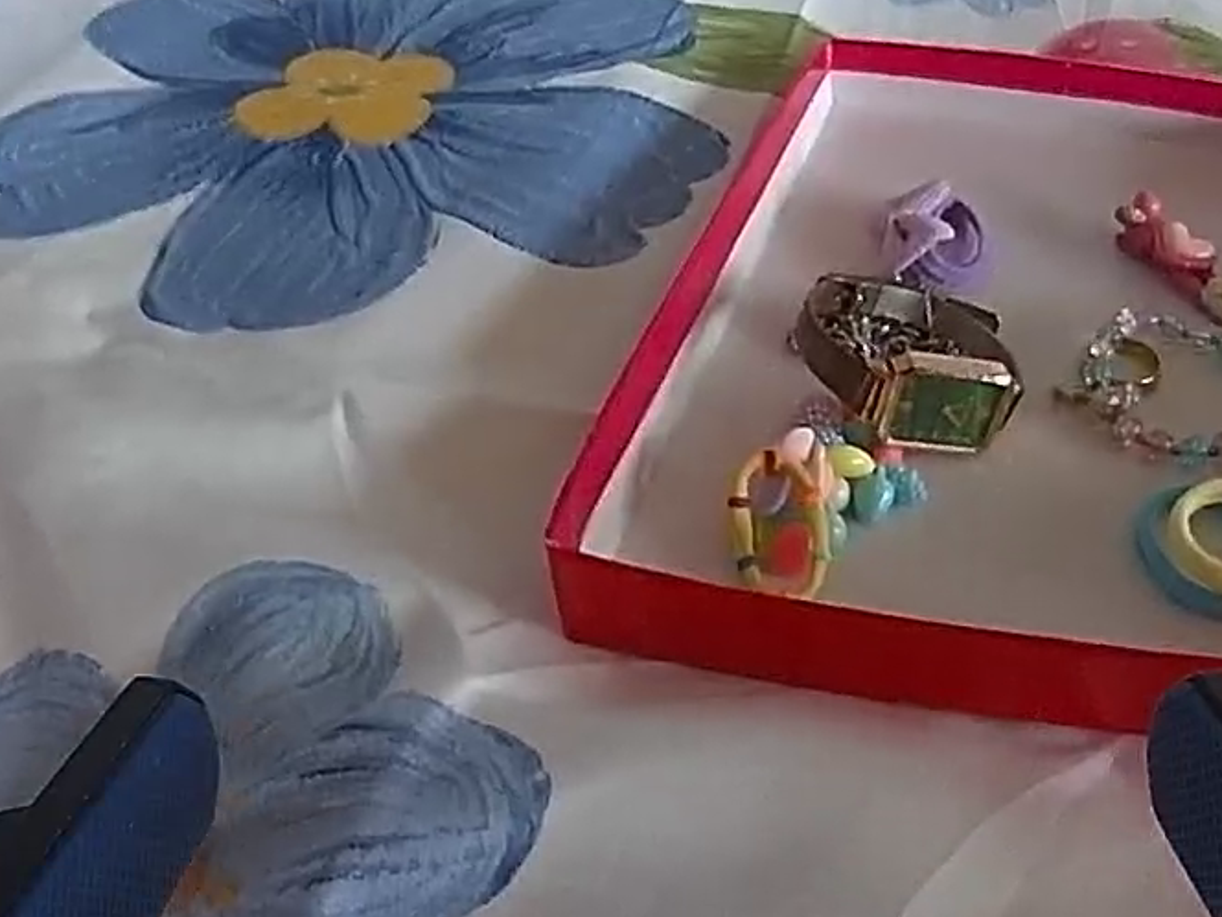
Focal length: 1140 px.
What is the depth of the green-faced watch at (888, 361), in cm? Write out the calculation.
True size: about 5.9 cm
Edge pixels: (793, 338), (1020, 395)
Apparent size = sqrt((1020 - 793)^2 + (395 - 338)^2) = 234 px
Depth = focal length * true size / apparent size = 1140 * 5.9 / 234 = 28.7 cm
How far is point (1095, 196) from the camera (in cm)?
38.0
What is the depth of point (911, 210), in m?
0.357
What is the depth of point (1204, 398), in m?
0.291
